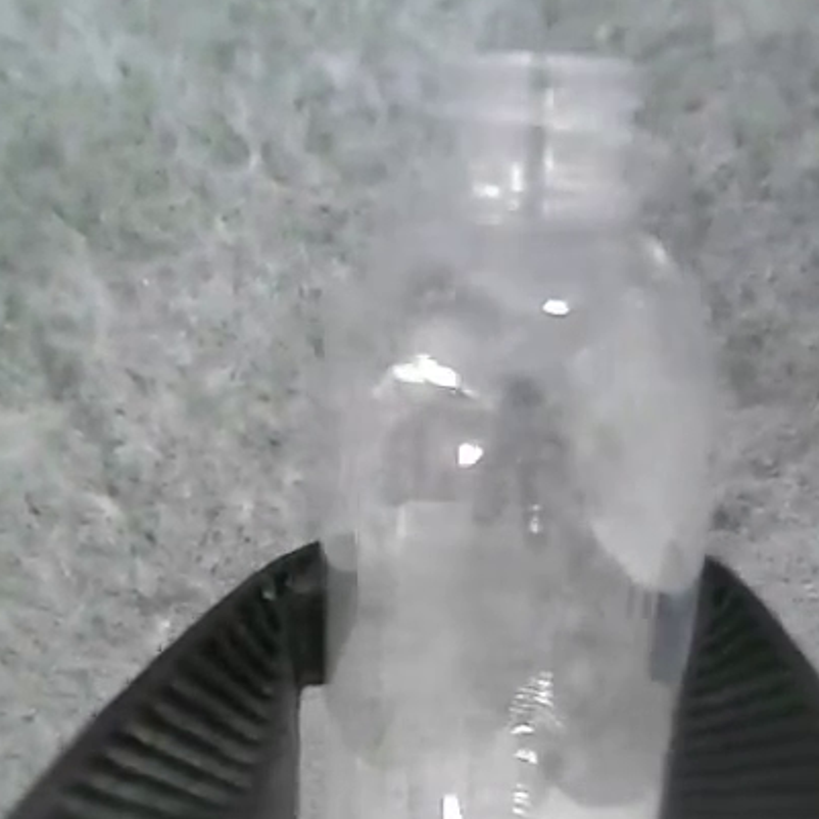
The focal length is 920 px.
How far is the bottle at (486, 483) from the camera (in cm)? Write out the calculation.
Actual span: about 5.4 cm
Endpoints: (332, 480), (710, 488)
Apparent span = sqrt((710 - 332)^2 + (488 - 480)^2) = 378 px
Distance = focal length * actual span / apparent span = 920 * 5.4 / 378 = 13.1 cm
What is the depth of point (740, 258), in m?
0.126
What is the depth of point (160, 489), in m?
0.137
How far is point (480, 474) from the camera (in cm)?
12.4
